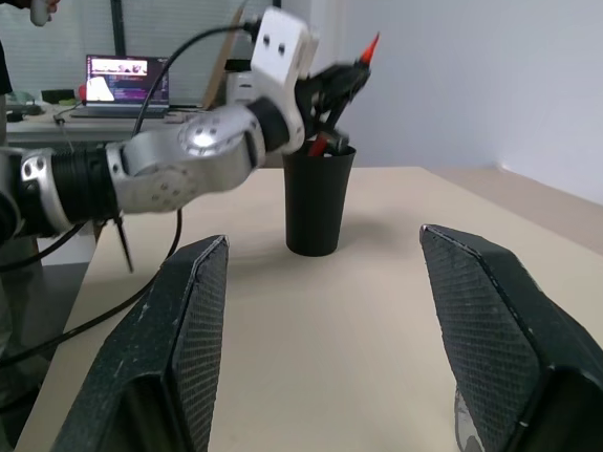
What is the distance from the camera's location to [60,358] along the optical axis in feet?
0.968

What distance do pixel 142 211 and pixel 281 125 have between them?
0.137 m

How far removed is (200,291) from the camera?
0.074m

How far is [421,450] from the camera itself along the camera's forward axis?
9.44 inches

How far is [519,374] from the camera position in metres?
0.063

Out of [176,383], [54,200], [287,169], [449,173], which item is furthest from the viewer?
[449,173]

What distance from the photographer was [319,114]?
389 millimetres

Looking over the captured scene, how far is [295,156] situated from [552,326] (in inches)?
13.80

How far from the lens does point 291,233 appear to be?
45.6 cm

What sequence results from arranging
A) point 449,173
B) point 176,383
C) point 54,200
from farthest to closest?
point 449,173
point 54,200
point 176,383

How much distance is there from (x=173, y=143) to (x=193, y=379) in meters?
0.287

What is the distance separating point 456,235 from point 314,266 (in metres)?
0.352

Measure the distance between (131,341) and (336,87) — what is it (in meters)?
0.353

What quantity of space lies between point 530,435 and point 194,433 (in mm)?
52

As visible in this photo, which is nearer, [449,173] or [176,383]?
[176,383]

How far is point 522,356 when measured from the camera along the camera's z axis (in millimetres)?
63

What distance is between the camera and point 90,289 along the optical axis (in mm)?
379

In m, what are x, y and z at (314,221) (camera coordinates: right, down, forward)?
(0.013, -0.004, 0.435)

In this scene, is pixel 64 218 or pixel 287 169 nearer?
pixel 64 218

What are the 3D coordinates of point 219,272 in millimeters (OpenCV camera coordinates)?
(-18, 10, 89)

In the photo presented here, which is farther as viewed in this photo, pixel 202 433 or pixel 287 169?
pixel 287 169

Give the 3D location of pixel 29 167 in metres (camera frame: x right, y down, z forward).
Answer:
(-0.200, -0.043, 0.296)

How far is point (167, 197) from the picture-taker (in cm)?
33.4
